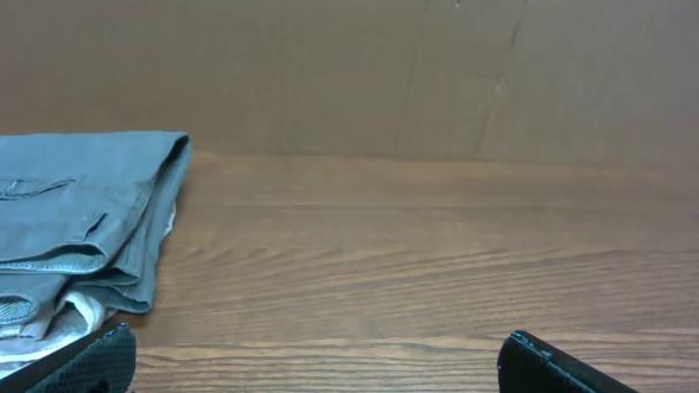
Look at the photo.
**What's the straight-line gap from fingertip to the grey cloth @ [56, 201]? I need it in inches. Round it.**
11 inches

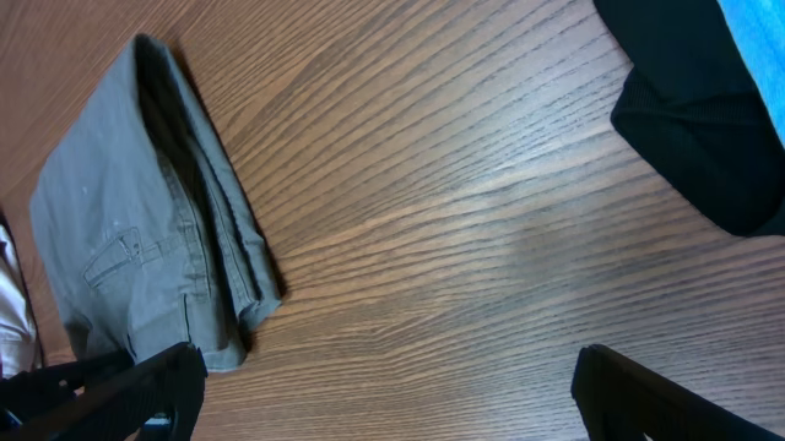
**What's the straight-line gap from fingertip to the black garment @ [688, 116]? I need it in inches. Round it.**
7 inches

